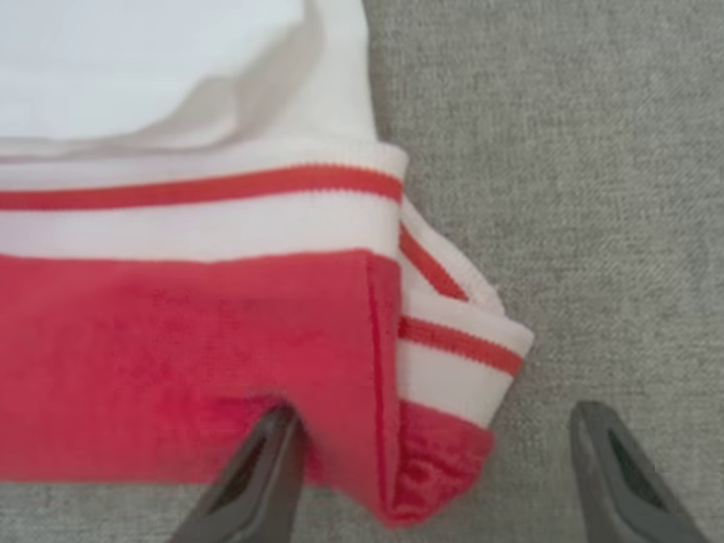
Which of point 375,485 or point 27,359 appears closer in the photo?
point 375,485

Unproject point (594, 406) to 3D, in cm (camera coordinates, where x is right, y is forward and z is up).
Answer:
(3.6, 9.8, -2.1)

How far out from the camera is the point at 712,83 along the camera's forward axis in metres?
0.119

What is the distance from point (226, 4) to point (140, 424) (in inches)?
2.51

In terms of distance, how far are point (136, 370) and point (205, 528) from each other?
34 millimetres

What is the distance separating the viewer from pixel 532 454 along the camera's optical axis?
0.101 meters

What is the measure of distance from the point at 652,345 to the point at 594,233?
22 mm

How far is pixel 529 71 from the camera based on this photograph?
0.128 m

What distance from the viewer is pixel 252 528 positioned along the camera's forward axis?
0.080 m

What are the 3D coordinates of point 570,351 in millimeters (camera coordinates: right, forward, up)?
(34, 106, -13)

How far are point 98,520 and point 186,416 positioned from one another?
0.029 meters

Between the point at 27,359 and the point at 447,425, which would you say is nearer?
the point at 447,425

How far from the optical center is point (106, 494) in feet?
0.380

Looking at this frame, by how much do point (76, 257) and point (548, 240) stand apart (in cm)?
7.6

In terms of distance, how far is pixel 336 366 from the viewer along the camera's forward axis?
3.54 inches

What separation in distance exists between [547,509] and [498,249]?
0.146 ft

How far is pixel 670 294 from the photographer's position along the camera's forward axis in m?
0.105

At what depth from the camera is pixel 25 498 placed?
0.119 metres

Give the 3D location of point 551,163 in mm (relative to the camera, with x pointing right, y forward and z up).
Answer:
(34, 119, 19)

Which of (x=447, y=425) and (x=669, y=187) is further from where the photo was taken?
(x=669, y=187)

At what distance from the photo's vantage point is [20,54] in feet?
0.366
